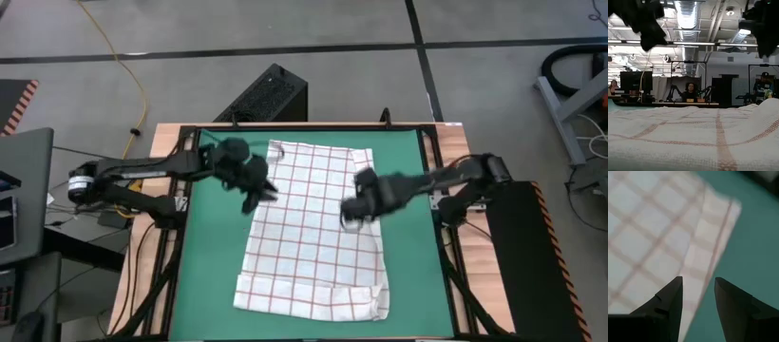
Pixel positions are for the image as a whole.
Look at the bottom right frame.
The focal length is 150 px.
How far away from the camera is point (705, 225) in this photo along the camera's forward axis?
1.013 ft

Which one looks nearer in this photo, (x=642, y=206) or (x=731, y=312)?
(x=731, y=312)

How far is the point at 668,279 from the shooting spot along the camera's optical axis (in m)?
0.27

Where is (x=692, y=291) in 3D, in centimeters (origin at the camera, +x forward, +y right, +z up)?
(27.8, -0.2, -6.4)

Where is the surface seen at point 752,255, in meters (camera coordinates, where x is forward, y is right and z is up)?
(0.327, 0.122, 0.002)

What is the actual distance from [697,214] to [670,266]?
0.12 meters

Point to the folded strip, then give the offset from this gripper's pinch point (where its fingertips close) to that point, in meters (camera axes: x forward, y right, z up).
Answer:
[697, 289], offset (0.171, 0.003, -0.042)

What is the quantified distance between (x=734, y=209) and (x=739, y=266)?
0.12m

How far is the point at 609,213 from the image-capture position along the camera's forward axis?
0.26 m

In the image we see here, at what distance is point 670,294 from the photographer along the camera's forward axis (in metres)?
0.07

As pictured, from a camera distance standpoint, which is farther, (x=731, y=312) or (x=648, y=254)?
(x=648, y=254)

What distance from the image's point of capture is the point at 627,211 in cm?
26.8

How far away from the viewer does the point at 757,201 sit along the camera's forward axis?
14.13 inches

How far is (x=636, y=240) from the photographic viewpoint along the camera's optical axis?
264mm

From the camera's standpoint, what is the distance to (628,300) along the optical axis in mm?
244

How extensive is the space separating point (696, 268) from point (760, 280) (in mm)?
136

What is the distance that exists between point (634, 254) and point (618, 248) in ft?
0.09
